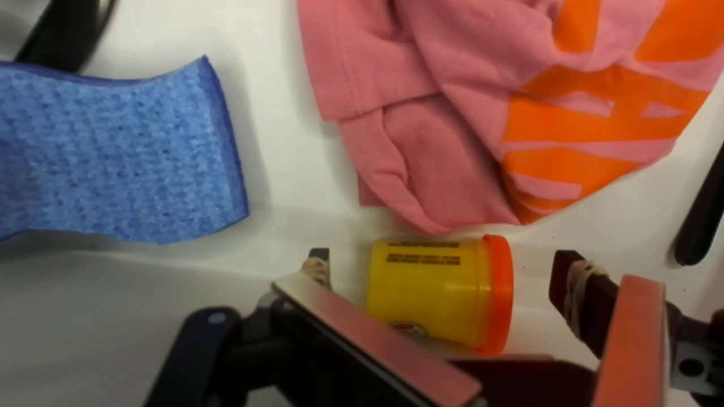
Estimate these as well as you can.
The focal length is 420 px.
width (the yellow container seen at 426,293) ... 57 mm
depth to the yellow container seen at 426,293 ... 166 mm
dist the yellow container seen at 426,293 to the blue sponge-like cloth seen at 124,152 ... 127 mm
